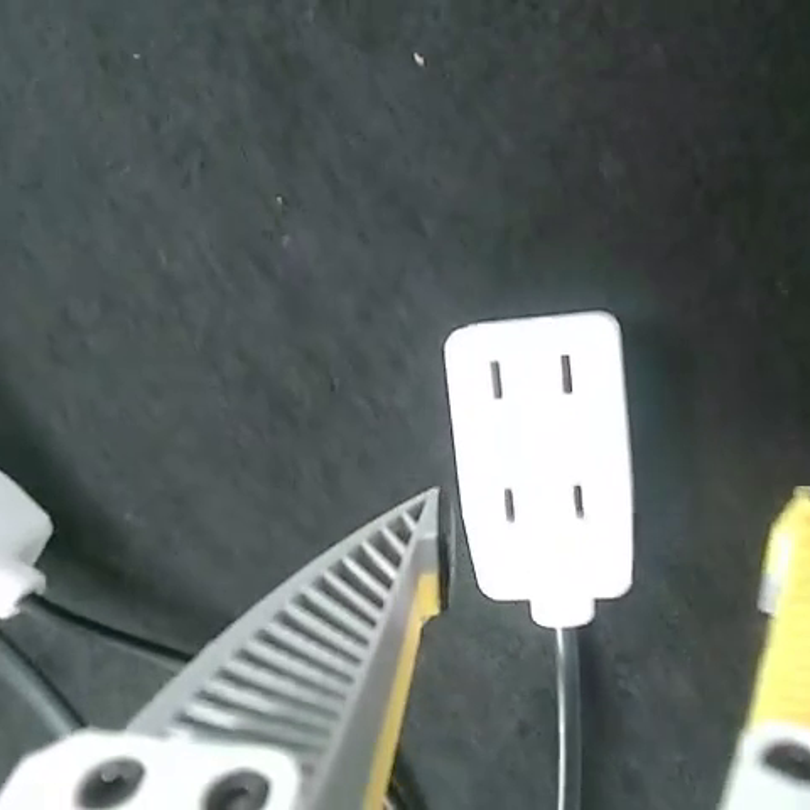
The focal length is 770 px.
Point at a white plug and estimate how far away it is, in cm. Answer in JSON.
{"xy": [7, 530], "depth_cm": 15.9}
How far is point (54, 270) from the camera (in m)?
0.163
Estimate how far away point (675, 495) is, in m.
0.145
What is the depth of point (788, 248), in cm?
13.6
